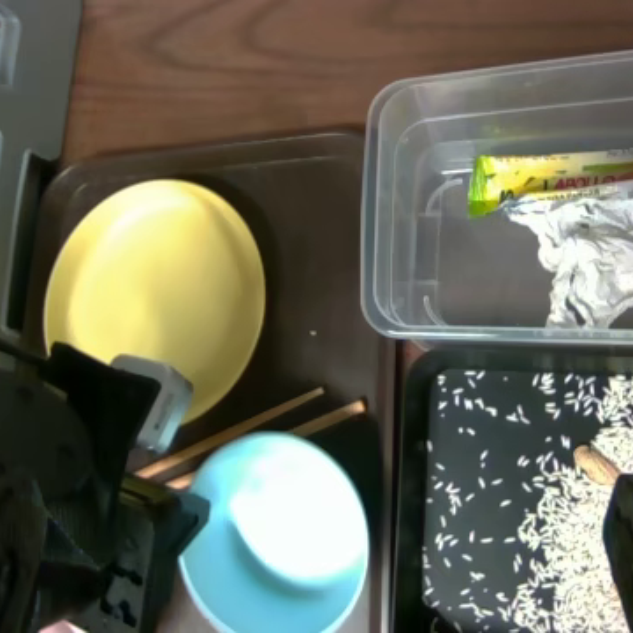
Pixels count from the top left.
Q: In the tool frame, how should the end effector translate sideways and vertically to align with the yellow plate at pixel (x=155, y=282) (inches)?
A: It's 4.9 inches to the left and 3.4 inches down in the gripper's frame.
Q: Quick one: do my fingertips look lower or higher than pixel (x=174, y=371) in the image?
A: The fingertips are lower in the image.
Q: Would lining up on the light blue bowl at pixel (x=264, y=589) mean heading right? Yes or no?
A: no
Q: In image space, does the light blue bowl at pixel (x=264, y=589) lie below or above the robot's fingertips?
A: In the frame, the light blue bowl at pixel (x=264, y=589) is below the robot's fingertips.
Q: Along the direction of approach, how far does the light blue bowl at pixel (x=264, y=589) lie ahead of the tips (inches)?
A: It's 7.4 inches.
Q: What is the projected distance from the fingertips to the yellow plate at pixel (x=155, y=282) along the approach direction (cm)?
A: Roughly 33.1 centimetres ahead of the tips.
